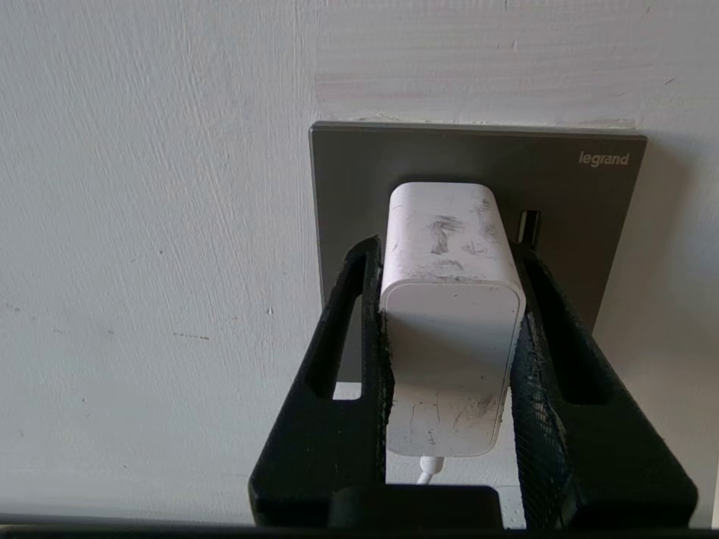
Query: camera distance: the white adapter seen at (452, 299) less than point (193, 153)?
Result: yes
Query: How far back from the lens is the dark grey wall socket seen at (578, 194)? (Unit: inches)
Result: about 5 inches
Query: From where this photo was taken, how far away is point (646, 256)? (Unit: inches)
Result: about 6 inches
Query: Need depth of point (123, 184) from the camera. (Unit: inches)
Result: about 6 inches
